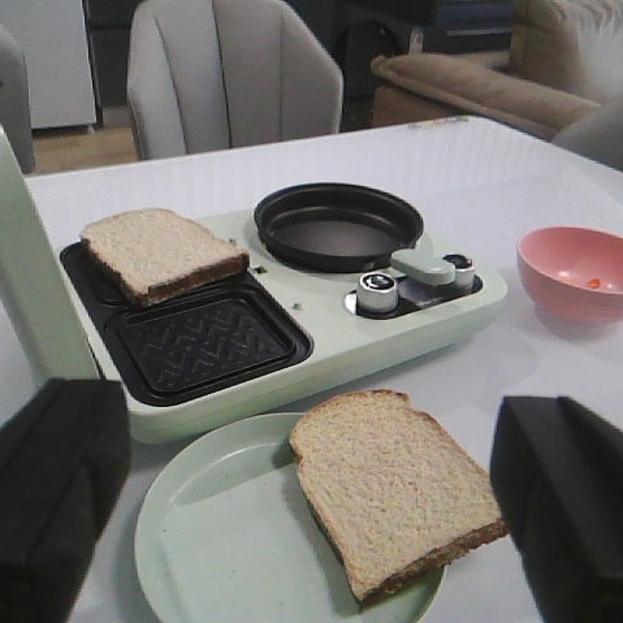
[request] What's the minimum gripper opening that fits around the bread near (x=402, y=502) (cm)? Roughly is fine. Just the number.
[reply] 10
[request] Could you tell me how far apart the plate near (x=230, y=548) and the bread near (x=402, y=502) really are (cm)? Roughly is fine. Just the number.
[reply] 11
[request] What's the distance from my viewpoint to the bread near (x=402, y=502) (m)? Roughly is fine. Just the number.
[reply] 0.39
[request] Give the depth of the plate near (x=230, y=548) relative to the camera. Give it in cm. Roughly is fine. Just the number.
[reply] 39
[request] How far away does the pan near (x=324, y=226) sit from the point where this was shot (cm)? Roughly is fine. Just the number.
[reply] 65
